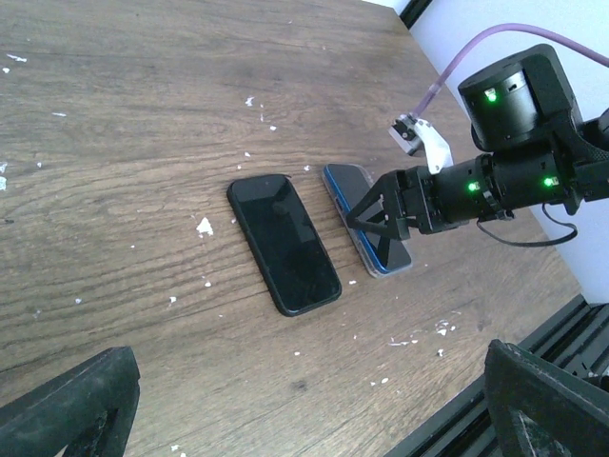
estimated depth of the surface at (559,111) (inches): 11
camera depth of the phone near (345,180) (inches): 18
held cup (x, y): No held cup in view
